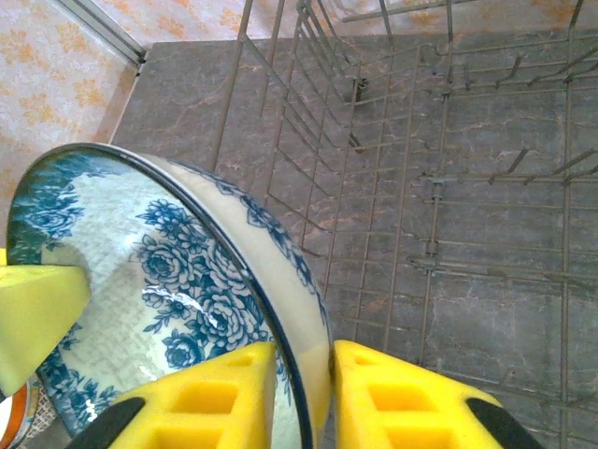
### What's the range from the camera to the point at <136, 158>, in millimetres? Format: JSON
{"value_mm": 79}

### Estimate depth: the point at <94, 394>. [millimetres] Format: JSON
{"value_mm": 143}

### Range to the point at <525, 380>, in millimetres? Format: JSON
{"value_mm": 322}

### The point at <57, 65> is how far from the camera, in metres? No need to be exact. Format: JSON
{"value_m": 0.63}

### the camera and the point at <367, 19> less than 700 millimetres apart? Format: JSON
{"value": true}

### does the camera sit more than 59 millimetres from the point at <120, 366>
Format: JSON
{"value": true}

